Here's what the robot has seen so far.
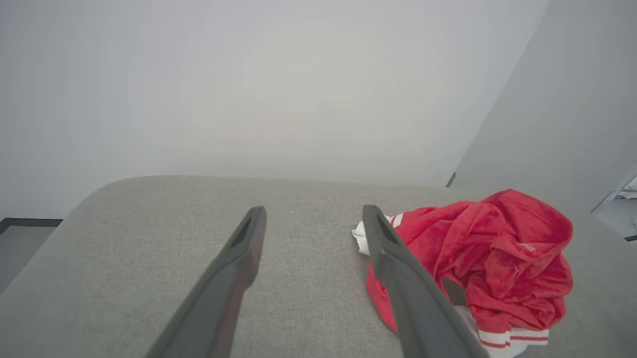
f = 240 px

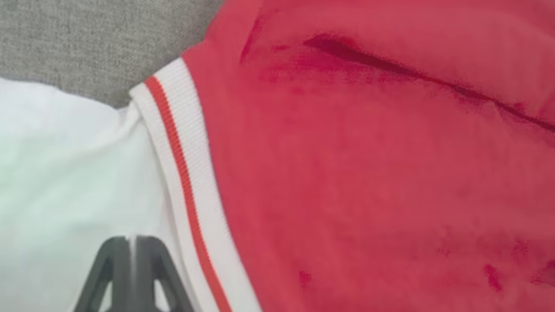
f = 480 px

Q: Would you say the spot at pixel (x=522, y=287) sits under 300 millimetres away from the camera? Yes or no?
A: yes
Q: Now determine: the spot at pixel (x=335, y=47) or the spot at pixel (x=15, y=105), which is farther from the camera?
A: spot at pixel (x=335, y=47)
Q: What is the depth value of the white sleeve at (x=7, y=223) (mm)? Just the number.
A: 103
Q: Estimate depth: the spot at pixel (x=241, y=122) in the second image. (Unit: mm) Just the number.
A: 151
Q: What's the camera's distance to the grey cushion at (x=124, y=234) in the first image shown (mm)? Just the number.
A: 318
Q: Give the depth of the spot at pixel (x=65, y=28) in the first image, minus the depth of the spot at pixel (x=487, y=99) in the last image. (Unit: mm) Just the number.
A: 180
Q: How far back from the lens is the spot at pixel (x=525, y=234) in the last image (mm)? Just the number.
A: 225
